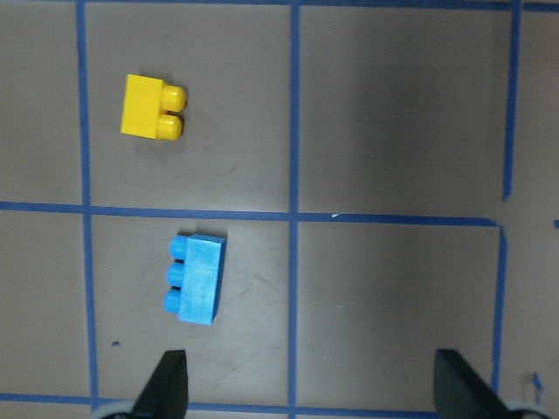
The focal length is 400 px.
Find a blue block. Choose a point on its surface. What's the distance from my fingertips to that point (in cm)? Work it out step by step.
Where the fingertips would meet: at (313, 356), depth ≈ 16.0 cm
Blue block: at (196, 272), depth ≈ 44.6 cm
Forward = object depth − fingertip depth = 44.6 − 16.0 = 28.6 cm
Right of the fingertips ≈ -10.6 cm
Down from the fingertips ≈ 1.0 cm
Total distance = √(forward² + right² + down²) = √(28.6² + (-10.6)² + 1.0²) = 30.5 cm
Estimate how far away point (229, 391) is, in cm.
49.2
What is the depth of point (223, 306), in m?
0.48
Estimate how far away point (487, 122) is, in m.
0.45
